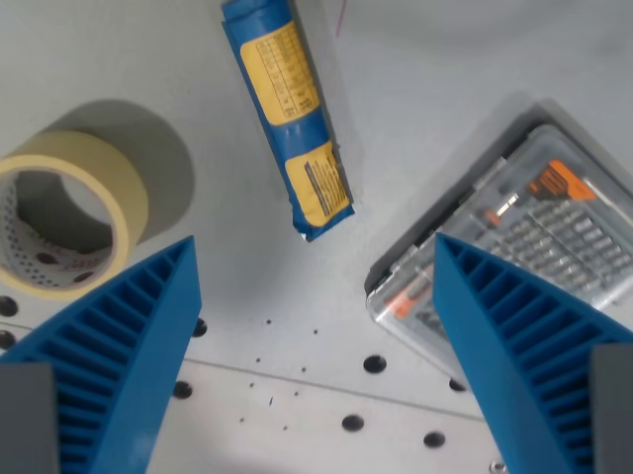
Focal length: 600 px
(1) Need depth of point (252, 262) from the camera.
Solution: The distance from the camera to point (252, 262) is 16.6 inches.
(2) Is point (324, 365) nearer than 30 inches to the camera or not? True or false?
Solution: True
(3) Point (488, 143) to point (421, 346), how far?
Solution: The vector from point (488, 143) to point (421, 346) has a length of 5.8 inches.
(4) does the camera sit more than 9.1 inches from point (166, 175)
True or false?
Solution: True
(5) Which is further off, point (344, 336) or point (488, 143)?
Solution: Of point (344, 336) and point (488, 143), the more distant from the viewpoint is point (344, 336).
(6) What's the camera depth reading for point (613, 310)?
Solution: From the lens, point (613, 310) is about 17.1 inches away.
